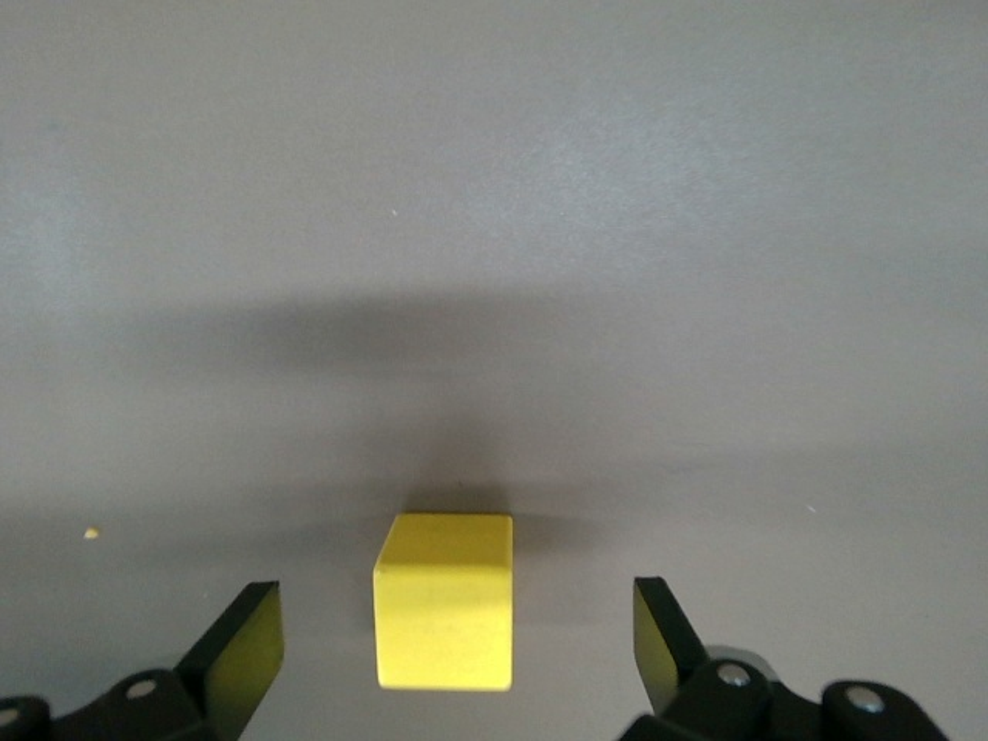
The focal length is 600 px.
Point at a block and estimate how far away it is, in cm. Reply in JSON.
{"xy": [445, 599], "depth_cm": 20.8}
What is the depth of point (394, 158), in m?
0.225
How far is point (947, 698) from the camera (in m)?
0.262
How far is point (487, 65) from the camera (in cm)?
21.7
